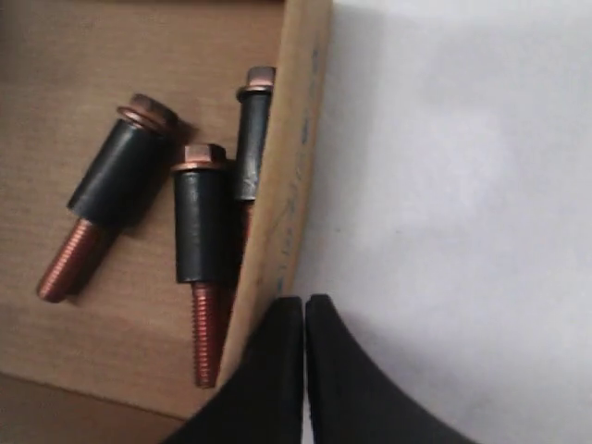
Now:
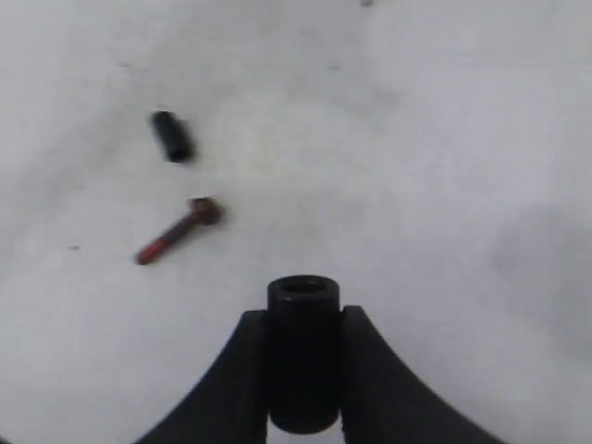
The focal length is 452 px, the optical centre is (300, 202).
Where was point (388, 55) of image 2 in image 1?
out of view
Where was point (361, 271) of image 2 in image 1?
out of view
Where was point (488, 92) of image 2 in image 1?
out of view
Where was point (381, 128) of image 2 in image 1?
out of view
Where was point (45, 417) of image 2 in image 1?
out of view
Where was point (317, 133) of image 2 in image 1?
out of view
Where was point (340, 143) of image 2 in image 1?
out of view
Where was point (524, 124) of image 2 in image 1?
out of view
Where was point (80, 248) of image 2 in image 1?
out of view
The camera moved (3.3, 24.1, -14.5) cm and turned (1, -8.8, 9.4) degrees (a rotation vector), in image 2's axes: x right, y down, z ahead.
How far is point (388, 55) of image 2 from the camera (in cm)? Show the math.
Match in image 1: out of view, so can't triangulate
Depth by eye: about 24.1 cm
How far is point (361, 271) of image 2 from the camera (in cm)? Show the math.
Match in image 1: out of view, so can't triangulate
Depth by eye: about 22.8 cm
